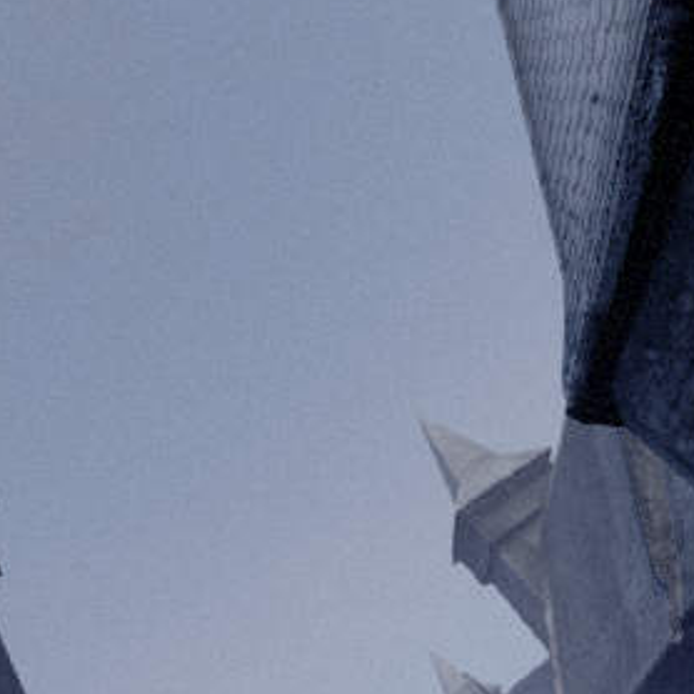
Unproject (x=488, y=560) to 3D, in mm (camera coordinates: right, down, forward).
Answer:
(5058, 7581, 28544)

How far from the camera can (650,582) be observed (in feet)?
48.7

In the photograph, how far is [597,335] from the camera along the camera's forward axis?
3870mm

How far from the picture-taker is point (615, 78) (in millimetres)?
3446

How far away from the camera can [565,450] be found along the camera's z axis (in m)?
22.5

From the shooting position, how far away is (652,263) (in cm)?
346

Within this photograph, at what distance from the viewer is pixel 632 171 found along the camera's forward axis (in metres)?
3.09

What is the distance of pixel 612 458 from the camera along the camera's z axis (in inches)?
674

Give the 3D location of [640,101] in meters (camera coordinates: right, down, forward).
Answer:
(1.06, -0.89, 2.86)

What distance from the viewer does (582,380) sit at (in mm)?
4181

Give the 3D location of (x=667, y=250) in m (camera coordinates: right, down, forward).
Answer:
(1.36, -0.41, 3.36)

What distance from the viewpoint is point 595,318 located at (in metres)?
3.79
